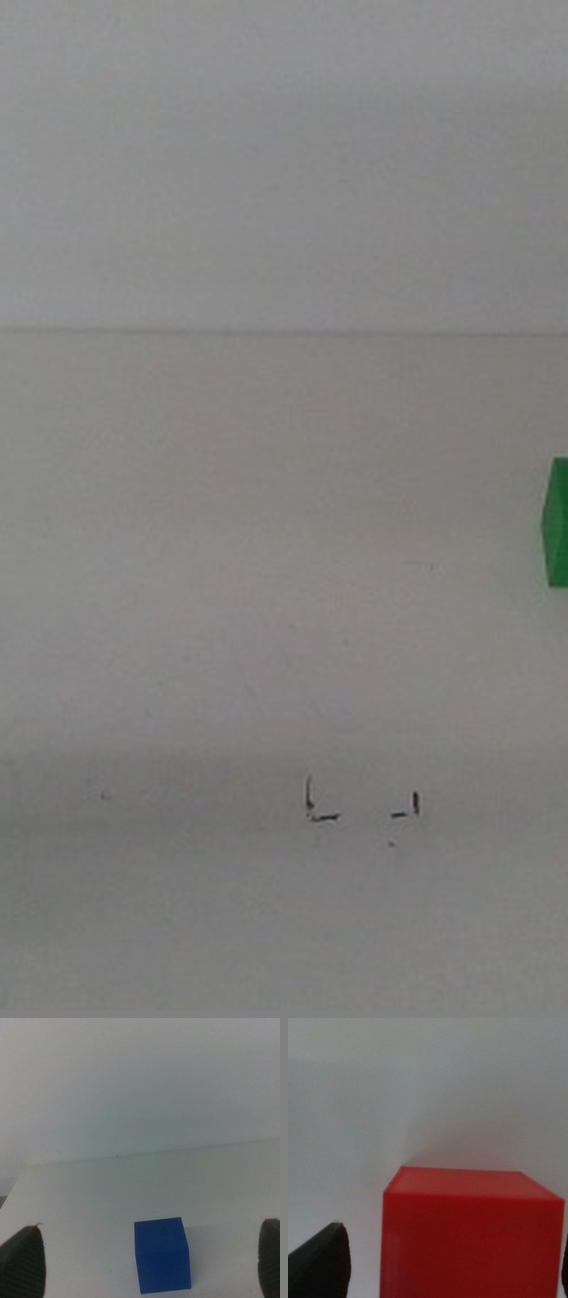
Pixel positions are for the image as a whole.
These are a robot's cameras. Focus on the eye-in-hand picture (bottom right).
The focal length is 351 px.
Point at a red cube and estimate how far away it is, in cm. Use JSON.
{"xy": [470, 1232], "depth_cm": 9.2}
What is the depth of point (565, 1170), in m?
0.144
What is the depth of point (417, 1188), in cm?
9.8
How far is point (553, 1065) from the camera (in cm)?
14.0
